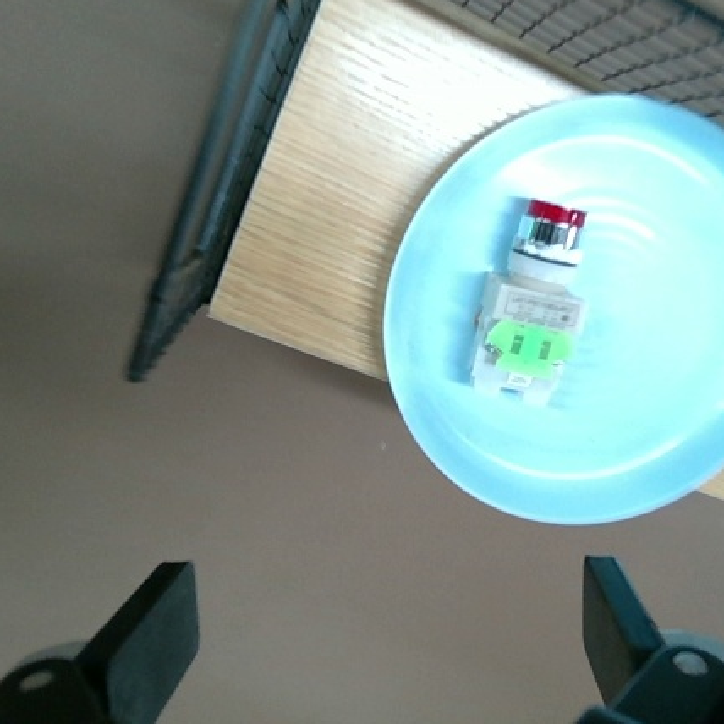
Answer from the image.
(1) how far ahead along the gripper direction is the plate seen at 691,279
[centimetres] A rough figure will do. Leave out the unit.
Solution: 14
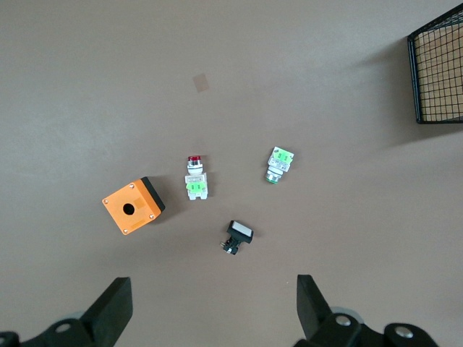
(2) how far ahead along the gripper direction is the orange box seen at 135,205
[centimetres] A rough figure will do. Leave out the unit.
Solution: 33
